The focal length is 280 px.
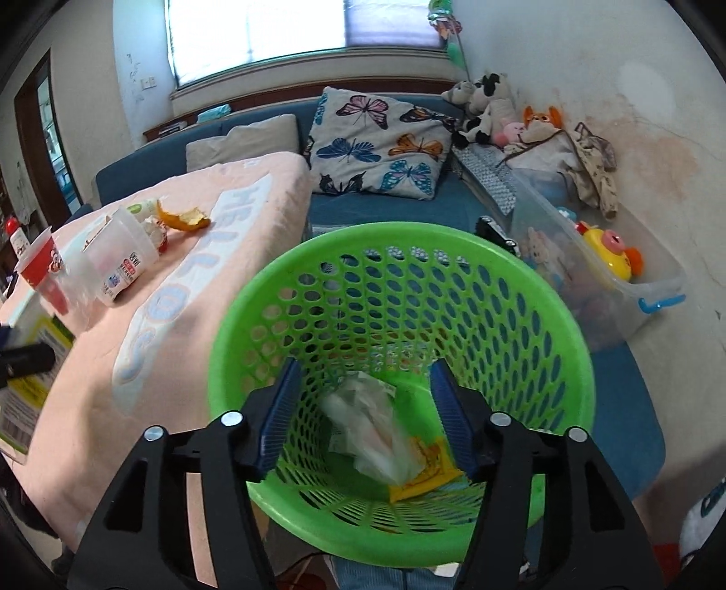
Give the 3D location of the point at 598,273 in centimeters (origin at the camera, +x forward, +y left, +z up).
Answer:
(34.4, -38.7, 3.1)

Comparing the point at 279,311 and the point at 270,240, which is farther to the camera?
the point at 270,240

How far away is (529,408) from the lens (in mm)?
196

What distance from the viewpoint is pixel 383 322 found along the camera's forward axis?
32.3 centimetres

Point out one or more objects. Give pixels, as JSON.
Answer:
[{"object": "green mesh basket", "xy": [577, 359]}]

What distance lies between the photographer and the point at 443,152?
1040mm

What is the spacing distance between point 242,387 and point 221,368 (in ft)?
0.062

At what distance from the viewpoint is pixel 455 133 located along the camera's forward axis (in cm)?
101.4

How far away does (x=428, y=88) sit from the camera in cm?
119.1

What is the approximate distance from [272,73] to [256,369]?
2.020 meters

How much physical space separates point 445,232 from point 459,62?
4.801 feet

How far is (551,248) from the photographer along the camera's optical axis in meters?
0.487

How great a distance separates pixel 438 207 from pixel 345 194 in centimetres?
35.2

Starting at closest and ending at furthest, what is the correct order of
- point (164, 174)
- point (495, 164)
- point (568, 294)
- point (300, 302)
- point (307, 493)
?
1. point (307, 493)
2. point (300, 302)
3. point (568, 294)
4. point (495, 164)
5. point (164, 174)

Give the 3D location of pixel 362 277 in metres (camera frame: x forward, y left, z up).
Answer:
(0.286, 0.004, 0.016)

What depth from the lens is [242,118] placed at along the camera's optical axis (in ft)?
3.462

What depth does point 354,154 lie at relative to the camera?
100.9 cm

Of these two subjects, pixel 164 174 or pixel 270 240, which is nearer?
pixel 270 240
